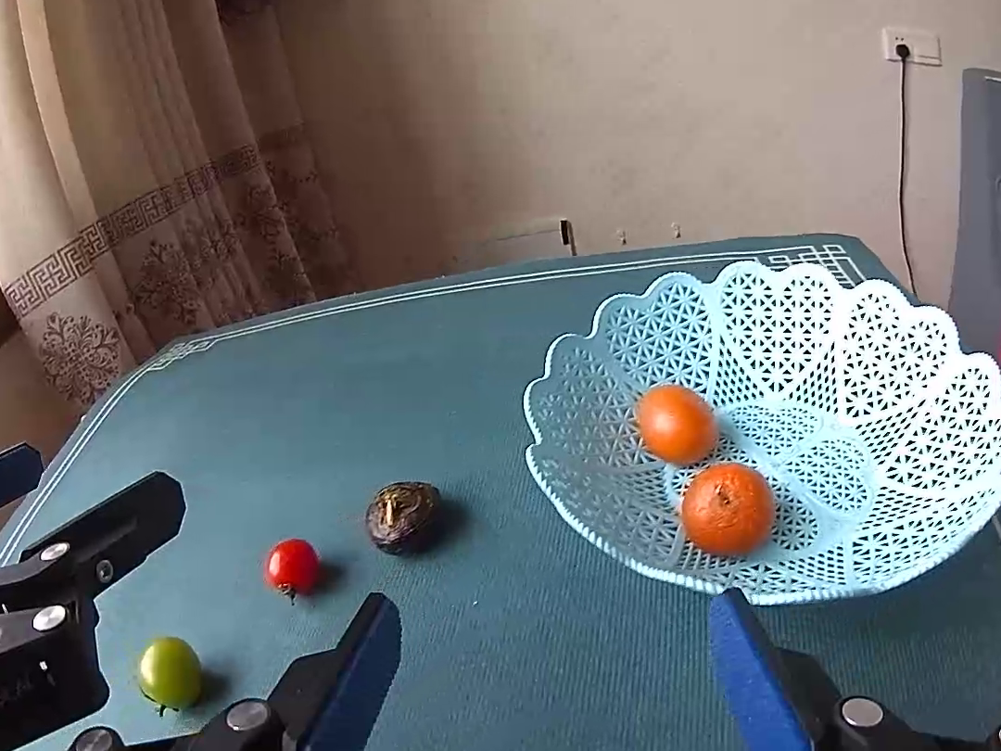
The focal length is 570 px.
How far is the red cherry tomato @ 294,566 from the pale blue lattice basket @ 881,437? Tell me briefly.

30.0 cm

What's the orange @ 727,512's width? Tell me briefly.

Best guess: 3.9 cm.

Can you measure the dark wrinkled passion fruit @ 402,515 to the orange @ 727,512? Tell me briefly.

Just about 14.8 cm.

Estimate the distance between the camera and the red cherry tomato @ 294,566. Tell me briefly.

Close to 25.5 cm.

